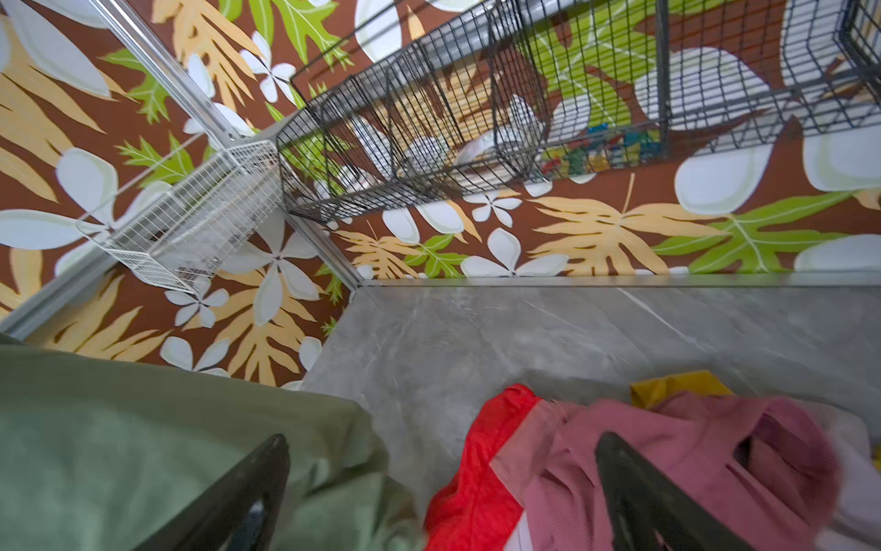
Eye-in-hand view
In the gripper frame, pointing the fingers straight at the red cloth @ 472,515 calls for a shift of 1.5 inches to the right and 10.9 inches down.
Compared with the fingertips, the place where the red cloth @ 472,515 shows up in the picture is lower.
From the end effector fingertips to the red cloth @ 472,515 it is 12.0 inches.
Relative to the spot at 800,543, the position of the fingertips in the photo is higher.
